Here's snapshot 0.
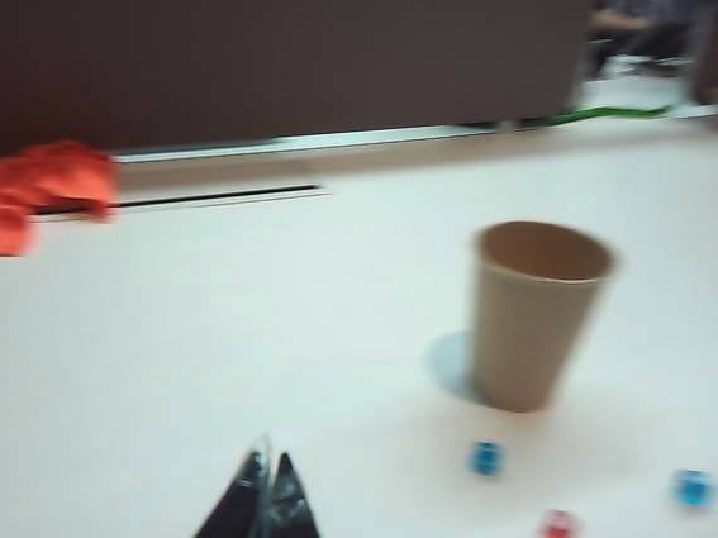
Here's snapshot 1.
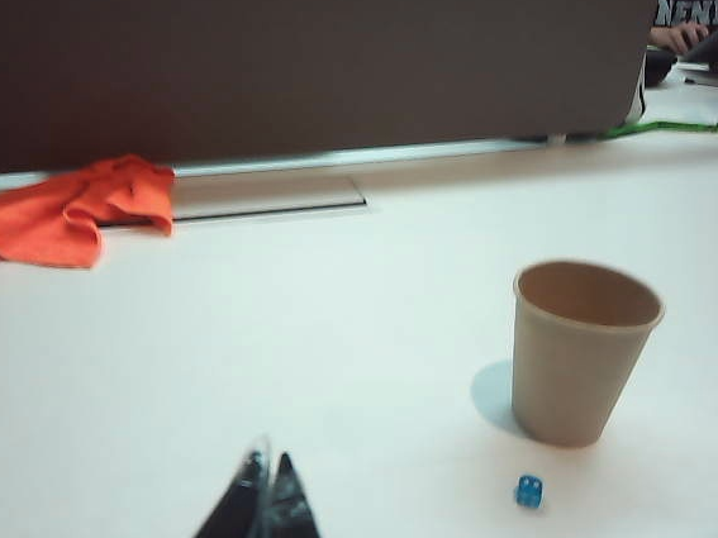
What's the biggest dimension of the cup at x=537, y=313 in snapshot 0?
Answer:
0.108 meters
